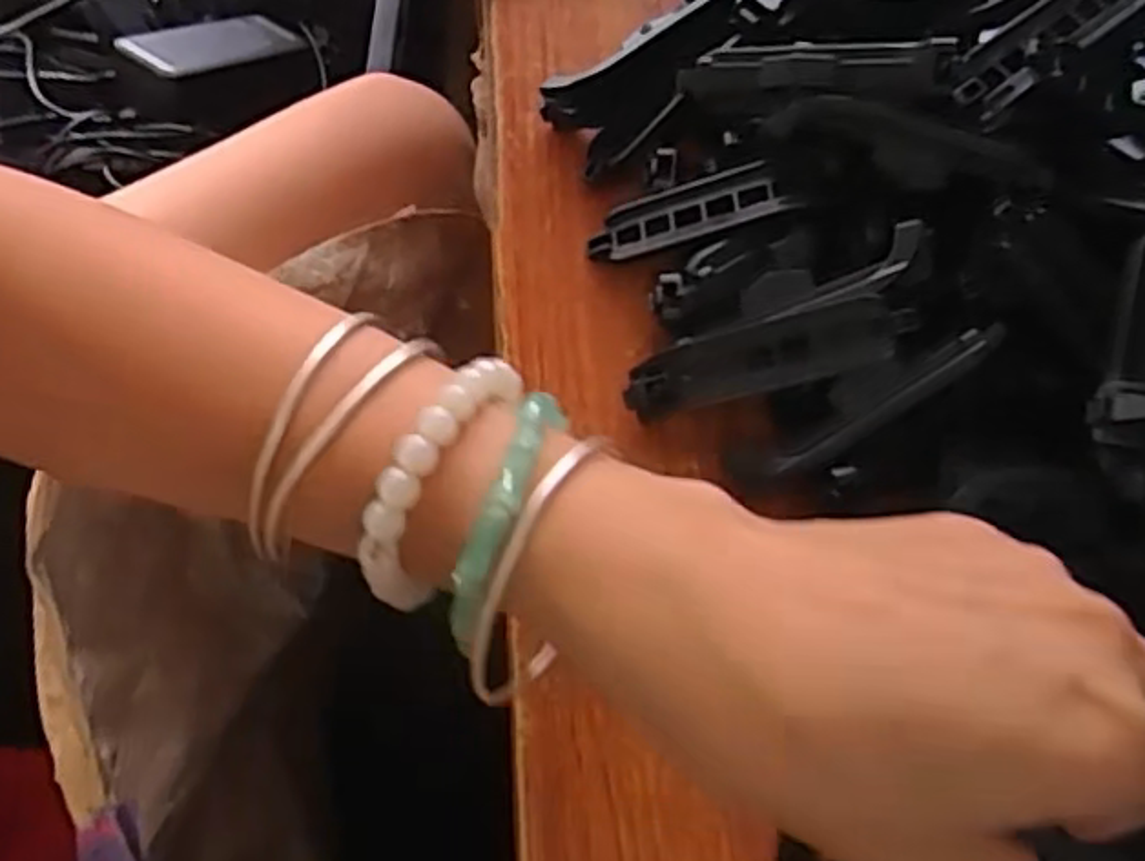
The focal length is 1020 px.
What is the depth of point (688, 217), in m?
0.289
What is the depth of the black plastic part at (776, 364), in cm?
26.6
